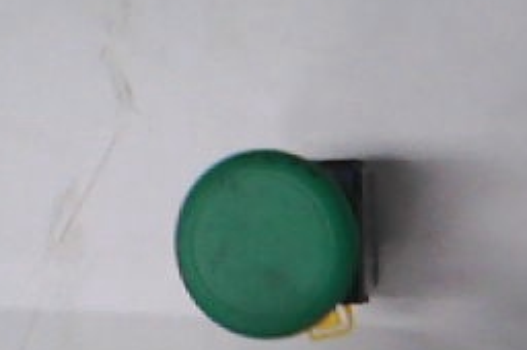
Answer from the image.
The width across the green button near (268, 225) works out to 3.8 cm.
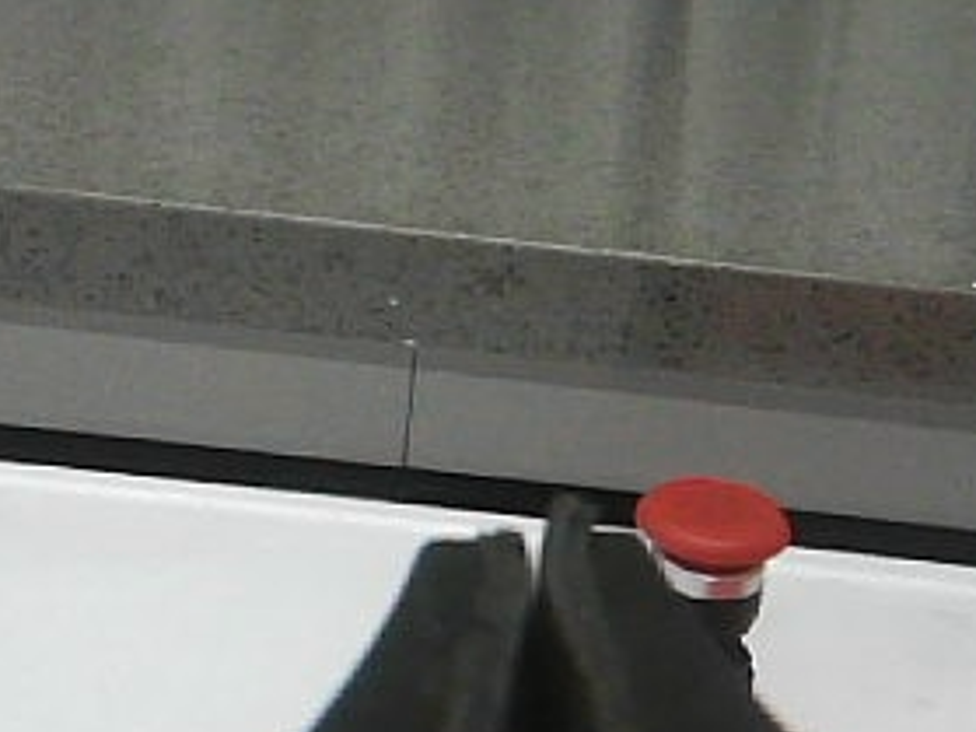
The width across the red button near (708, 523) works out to 3.7 cm.
